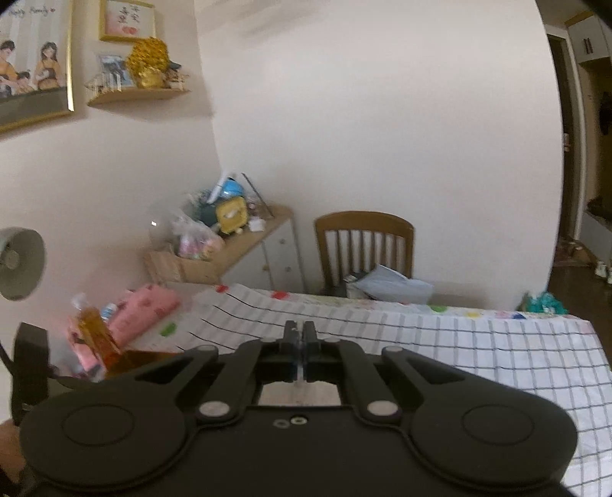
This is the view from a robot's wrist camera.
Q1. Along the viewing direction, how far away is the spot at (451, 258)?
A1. Approx. 1168 mm.

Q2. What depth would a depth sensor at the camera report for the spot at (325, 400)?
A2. Approx. 410 mm.

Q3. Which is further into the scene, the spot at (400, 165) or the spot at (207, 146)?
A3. The spot at (207, 146).

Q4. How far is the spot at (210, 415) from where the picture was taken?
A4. Approx. 53 mm.

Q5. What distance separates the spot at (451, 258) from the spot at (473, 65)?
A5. Approx. 858 mm.

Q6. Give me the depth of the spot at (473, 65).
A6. Approx. 765 mm.

